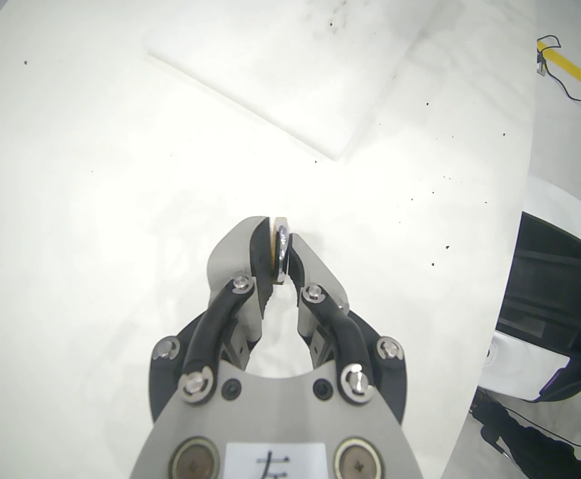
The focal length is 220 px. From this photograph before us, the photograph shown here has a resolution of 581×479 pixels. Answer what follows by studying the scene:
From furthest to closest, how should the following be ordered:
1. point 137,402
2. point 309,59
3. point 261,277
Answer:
point 309,59 > point 137,402 > point 261,277

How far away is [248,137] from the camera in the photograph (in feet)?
0.57

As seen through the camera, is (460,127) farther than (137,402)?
Yes

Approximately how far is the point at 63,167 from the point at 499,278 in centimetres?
38.7

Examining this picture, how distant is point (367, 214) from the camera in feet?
0.59

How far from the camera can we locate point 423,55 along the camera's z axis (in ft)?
0.63

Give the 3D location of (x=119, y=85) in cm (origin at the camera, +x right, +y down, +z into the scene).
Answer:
(-13.7, -12.9, 17.1)

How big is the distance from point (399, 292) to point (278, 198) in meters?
0.13

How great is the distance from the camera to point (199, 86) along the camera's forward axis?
17.5cm

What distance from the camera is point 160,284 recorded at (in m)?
0.16

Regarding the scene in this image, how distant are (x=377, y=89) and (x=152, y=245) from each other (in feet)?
0.76

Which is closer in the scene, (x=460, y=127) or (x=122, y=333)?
(x=122, y=333)

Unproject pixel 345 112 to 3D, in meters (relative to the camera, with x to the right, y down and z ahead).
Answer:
(0.054, -0.109, 0.182)

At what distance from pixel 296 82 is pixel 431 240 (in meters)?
0.18

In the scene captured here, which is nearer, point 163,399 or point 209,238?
point 163,399

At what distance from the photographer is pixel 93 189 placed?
0.16m

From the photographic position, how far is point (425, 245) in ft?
0.60

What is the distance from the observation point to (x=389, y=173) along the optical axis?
18.3 cm

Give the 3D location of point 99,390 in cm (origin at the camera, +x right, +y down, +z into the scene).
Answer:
(-14.1, 11.6, 15.4)

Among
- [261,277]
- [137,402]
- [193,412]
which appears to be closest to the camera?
[193,412]

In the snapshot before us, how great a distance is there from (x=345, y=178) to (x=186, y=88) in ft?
0.50

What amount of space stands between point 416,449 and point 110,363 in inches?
10.32

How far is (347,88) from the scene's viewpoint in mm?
184
